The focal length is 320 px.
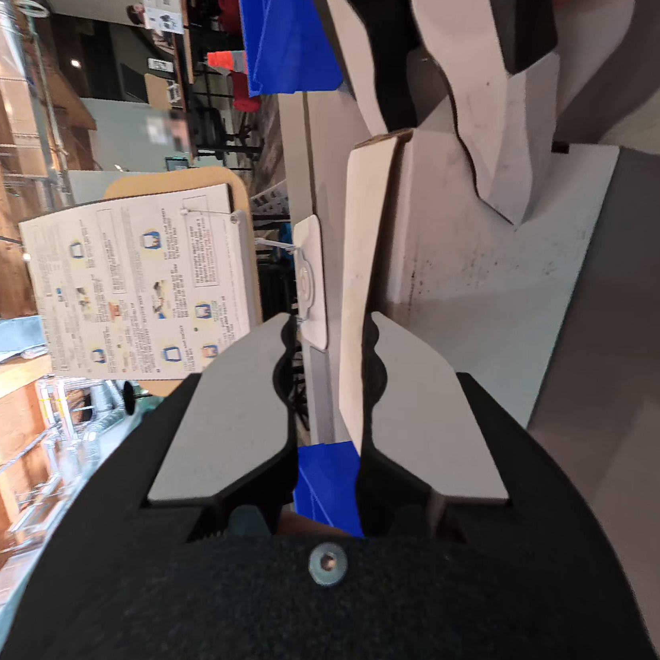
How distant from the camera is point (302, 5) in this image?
10.27 inches

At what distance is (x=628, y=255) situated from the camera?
0.141m

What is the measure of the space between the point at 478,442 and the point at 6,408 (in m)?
5.394

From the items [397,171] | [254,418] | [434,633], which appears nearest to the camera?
[434,633]

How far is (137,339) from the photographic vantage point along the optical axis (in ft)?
1.736

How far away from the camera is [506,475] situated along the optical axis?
6.4cm

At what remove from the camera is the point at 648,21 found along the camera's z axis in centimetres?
12.8

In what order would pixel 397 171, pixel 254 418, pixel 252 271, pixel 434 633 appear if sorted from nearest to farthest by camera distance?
pixel 434 633 < pixel 254 418 < pixel 397 171 < pixel 252 271

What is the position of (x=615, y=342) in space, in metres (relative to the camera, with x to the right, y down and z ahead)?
(0.134, 0.006, 0.149)

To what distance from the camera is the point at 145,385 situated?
0.542m

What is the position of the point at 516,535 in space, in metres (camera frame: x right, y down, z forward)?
(0.033, 0.036, 0.055)

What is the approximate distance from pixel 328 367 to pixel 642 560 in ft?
1.472

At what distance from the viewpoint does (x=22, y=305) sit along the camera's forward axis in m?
4.214

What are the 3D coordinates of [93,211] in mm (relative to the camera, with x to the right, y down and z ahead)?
(-365, -182, 506)

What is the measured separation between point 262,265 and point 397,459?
1976 millimetres

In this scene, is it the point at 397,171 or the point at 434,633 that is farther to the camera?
the point at 397,171

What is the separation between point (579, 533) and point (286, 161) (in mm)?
710

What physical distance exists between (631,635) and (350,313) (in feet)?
0.446

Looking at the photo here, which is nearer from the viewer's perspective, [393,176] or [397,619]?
[397,619]

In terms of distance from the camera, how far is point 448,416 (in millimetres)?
78

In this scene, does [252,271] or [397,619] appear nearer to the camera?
[397,619]

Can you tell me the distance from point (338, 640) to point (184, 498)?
36 mm

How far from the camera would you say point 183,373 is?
0.523 meters
